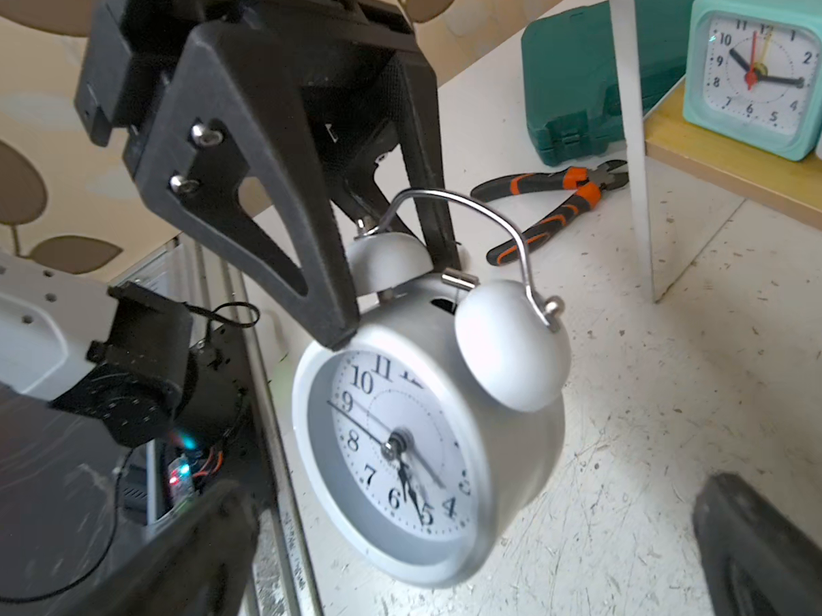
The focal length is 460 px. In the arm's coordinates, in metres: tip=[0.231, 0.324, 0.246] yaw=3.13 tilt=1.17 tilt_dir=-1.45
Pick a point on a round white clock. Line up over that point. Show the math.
Round white clock: at (427, 463)
Where the gripper would land: (497, 530)
Gap right in the image ≈ -0.020 m
Gap up in the image ≈ 0.016 m
Image right, in the arm's axes = (cos(yaw), sin(yaw)) = (cos(3.13), sin(3.13)) = (-1.000, 0.012)
Image up, in the arm's axes = (-sin(yaw), cos(yaw)) = (-0.012, -1.000)
Move = gap right × image right + gap up × image up = -0.020 × (-1.000, 0.012) + 0.016 × (-0.012, -1.000) = (0.020, -0.016) m
New position = tip + move = (0.231, 0.324) + (0.020, -0.016) = (0.251, 0.308) m
Distance to move = √(0.020² + (-0.016)²) = 0.026 m
Lined up before moving (within 0.02 m)? 0.026 ≥ 0.02, so no
